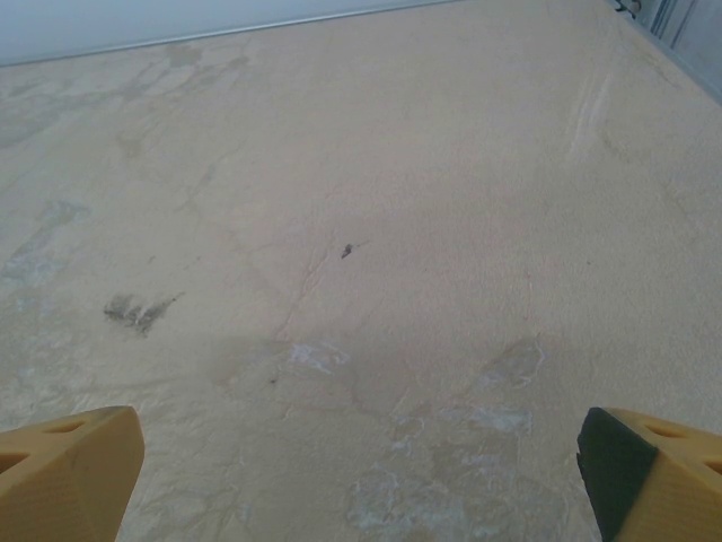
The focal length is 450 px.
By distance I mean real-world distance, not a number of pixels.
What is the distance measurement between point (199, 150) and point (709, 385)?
273 mm

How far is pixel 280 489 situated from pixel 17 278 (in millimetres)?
173

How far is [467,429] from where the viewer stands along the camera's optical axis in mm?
154

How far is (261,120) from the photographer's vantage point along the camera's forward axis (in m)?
0.284

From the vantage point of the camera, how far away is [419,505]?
0.141 meters

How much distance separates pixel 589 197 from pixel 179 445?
21.1 centimetres

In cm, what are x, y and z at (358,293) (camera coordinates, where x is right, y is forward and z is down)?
(0.0, 19.4, 1.1)

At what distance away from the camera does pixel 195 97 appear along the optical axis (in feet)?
1.010

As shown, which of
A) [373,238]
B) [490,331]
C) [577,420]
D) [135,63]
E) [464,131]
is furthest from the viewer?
[135,63]

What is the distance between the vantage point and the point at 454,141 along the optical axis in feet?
0.828

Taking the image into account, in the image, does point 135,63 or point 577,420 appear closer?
point 577,420

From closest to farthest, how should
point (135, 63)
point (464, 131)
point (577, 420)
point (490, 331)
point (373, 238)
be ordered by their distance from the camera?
point (577, 420)
point (490, 331)
point (373, 238)
point (464, 131)
point (135, 63)

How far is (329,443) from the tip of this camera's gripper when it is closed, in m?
0.069

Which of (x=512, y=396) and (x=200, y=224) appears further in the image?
(x=200, y=224)

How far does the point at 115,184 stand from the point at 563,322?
0.810 ft

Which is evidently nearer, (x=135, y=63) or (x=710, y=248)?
(x=710, y=248)

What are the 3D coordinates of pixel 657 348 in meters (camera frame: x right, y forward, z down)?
(0.113, 0.166, 0.030)

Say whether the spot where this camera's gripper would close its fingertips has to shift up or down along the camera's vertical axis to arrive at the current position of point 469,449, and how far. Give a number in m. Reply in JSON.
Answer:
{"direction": "down", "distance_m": 0.028}

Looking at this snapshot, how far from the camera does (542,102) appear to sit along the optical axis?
0.268 m

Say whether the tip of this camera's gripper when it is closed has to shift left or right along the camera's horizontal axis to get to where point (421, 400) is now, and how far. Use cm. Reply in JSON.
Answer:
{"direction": "right", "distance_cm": 2.2}

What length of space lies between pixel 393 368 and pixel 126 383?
10.7 cm

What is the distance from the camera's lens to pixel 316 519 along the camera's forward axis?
141mm

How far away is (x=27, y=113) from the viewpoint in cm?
31.6

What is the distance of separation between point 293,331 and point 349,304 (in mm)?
26

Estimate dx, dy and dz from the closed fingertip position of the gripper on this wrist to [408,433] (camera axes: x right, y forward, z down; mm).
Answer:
(17, 61, 24)

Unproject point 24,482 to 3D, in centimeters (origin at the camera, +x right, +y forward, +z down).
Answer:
(-4.8, 6.4, 3.1)

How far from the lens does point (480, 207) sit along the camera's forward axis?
0.219 m
